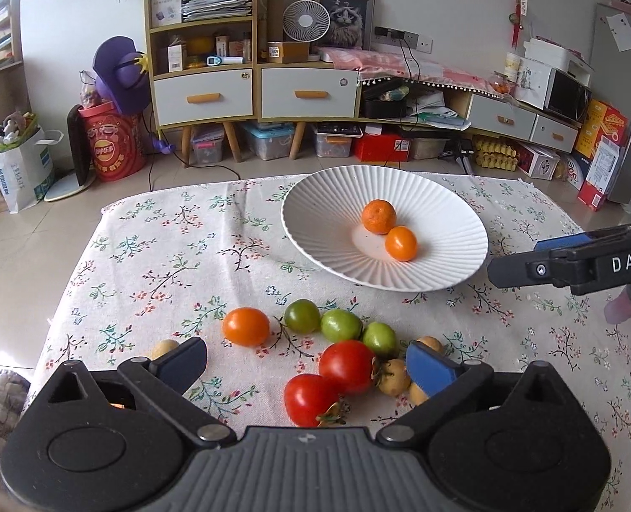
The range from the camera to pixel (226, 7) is 0.765 m.
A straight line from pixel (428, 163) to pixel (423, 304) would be 1.236 m long.
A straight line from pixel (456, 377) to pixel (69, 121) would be 1.353 m long.
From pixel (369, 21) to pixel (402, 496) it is 1.529 m.
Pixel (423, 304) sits 0.269 m from the camera.
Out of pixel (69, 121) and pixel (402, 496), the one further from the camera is pixel (69, 121).
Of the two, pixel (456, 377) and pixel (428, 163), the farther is pixel (428, 163).
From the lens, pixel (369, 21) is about 1.089 m away.
